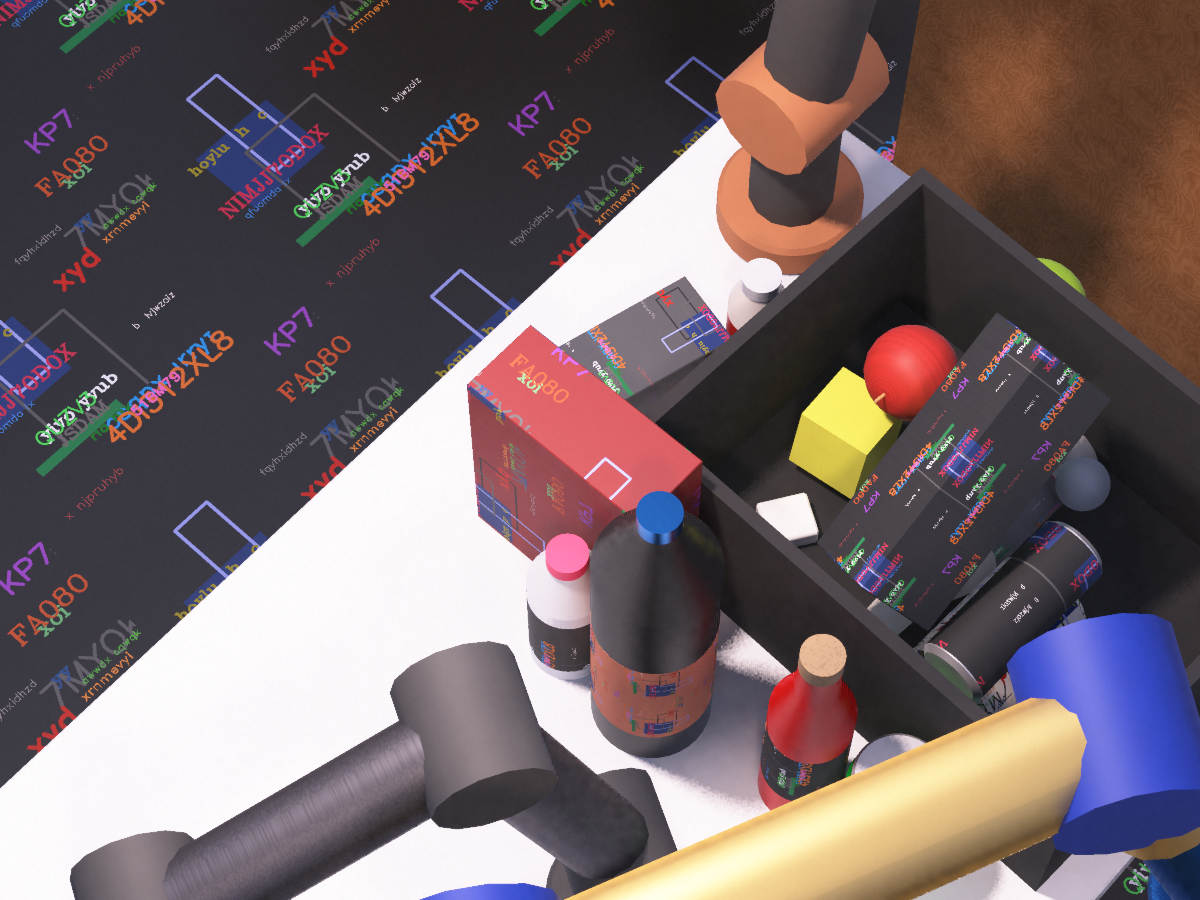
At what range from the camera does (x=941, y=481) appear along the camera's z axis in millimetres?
1829

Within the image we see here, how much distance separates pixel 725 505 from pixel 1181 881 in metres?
0.508

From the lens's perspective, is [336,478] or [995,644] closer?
[995,644]

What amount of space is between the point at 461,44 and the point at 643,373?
1123 millimetres

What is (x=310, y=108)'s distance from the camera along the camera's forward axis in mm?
3027

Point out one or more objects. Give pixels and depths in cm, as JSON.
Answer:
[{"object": "charger", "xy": [791, 518], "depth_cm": 204.0}, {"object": "block", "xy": [843, 434], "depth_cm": 201.1}]

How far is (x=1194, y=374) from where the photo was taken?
2564 millimetres

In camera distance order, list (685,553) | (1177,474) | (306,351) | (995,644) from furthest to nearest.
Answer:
(306,351)
(1177,474)
(995,644)
(685,553)

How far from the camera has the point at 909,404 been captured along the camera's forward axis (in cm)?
196.5

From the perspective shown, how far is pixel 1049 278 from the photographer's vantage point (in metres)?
1.963

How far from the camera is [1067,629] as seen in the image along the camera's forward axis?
1402 mm

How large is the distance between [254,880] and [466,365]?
26.24 inches

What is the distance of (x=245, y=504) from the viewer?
2.802 m

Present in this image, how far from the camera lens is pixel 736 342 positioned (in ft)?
6.359

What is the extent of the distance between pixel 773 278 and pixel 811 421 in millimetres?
109

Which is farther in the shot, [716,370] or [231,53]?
[231,53]

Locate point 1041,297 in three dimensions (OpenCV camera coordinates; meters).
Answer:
(0.319, -0.110, 1.981)

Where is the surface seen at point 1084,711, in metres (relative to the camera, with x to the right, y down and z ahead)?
(0.244, 0.132, 1.383)
